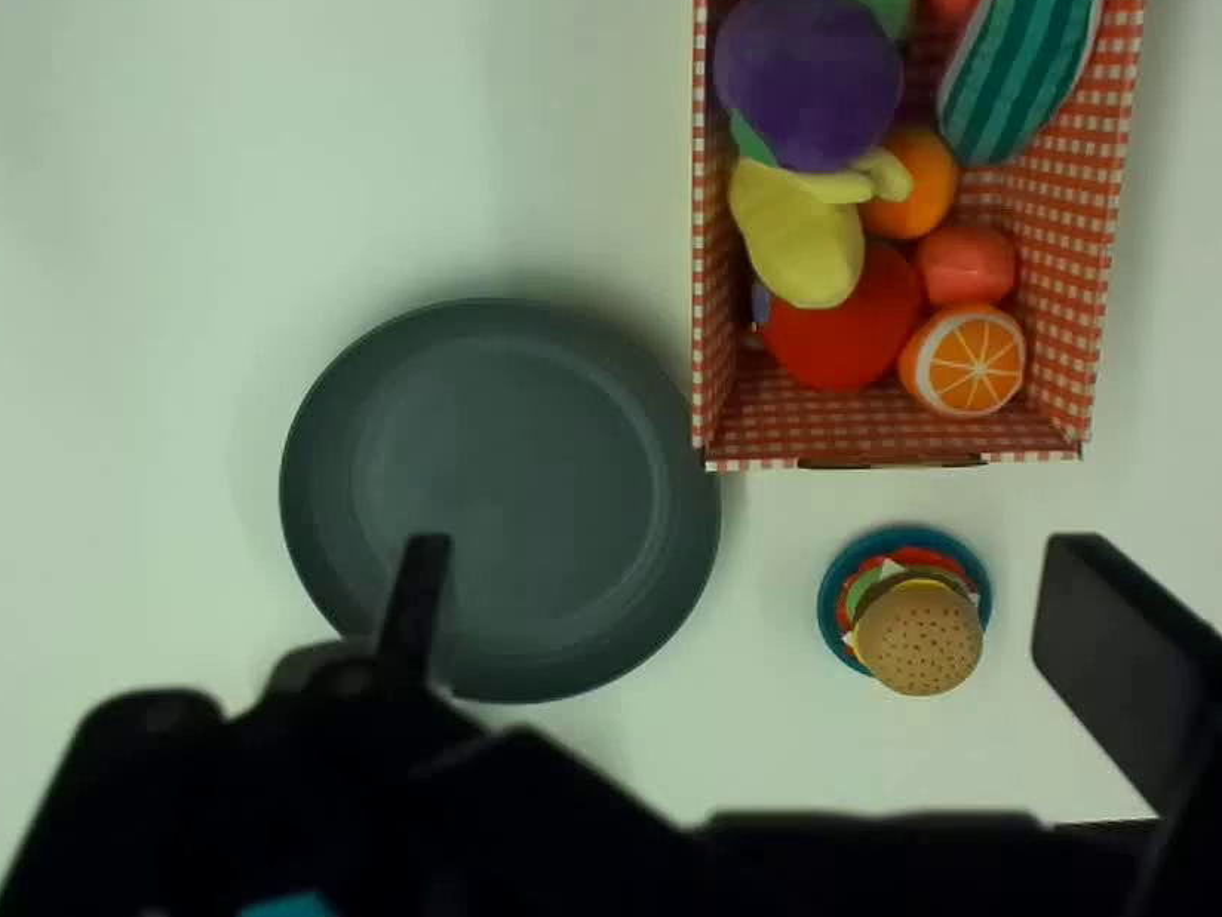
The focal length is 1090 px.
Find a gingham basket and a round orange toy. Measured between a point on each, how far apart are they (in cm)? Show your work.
Gingham basket: pixel (767, 423), depth ~ 54.8 cm
Round orange toy: pixel (905, 218), depth ~ 52.3 cm
Offset in the image plane ~ 11.5 cm
Depth offset = 54.8 - 52.3 = 2.5 cm
Distance = sqrt(offset in the image plane**2 + depth offset**2) = sqrt(11.5**2 + 2.5**2) = 11.8 cm
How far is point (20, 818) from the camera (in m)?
0.78
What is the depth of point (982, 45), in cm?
46.0
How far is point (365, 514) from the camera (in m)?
0.66
